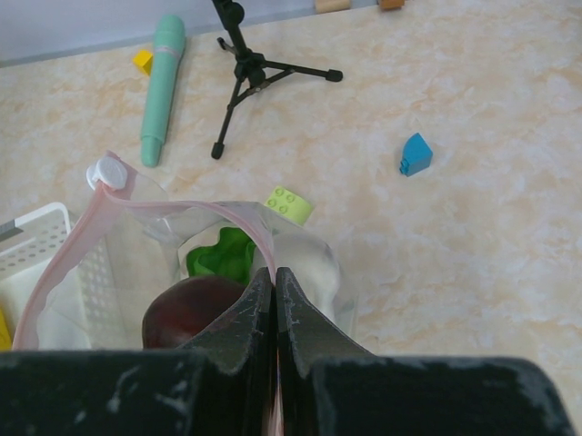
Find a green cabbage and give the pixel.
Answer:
(218, 254)

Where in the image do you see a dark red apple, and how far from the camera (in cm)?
[182, 309], 19.7 cm

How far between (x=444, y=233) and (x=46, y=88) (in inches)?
24.94

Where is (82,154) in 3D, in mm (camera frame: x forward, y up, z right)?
(561, 91, -301)

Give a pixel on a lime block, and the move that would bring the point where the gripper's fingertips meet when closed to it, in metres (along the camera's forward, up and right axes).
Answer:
(289,203), offset (0.308, 0.038, 0.004)

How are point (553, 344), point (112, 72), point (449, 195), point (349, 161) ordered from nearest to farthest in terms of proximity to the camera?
point (553, 344), point (449, 195), point (349, 161), point (112, 72)

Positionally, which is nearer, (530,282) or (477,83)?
(530,282)

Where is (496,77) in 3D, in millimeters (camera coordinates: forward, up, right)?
(487, 174, 255)

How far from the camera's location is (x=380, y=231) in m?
0.445

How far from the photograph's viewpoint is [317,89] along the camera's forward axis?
0.528m

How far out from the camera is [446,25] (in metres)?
0.528

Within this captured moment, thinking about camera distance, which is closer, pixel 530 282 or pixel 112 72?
pixel 530 282

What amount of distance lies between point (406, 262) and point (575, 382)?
186 millimetres

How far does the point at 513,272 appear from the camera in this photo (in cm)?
40.5

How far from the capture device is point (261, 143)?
51.4cm

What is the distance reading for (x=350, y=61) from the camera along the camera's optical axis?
0.535m

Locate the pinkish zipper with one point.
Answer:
(240, 217)

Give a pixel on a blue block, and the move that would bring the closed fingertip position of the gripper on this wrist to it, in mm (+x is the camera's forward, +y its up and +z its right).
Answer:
[415,154], offset (288, 91, 143)

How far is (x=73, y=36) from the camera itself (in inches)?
25.13

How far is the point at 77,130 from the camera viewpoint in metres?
0.579

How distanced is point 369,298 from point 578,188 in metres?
0.255

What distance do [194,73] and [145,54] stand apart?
76 mm
